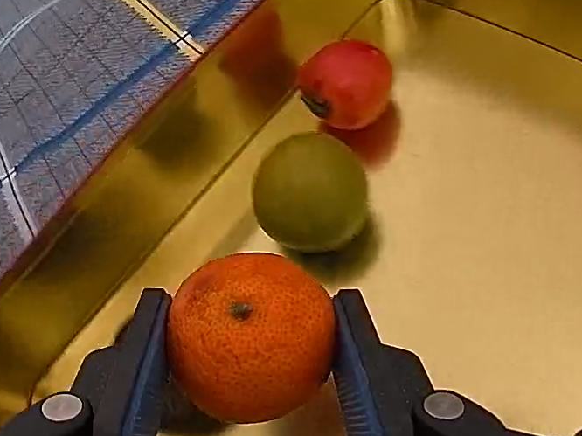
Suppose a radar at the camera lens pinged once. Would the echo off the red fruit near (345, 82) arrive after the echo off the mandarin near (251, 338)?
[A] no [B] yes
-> B
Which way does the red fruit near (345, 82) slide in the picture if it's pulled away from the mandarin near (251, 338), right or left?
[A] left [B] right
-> B
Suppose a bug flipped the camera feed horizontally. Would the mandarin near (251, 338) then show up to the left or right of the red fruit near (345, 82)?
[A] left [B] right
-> B
